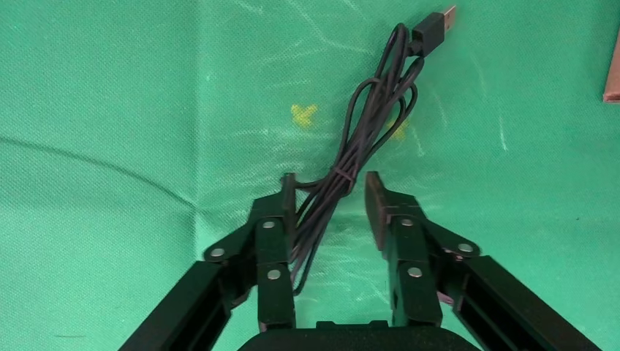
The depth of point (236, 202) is 17.6 centimetres.
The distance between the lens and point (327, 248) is 19.2 centimetres.
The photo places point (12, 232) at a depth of 16.2 centimetres.
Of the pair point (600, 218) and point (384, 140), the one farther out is point (600, 218).
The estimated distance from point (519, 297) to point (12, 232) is 22.5 centimetres.
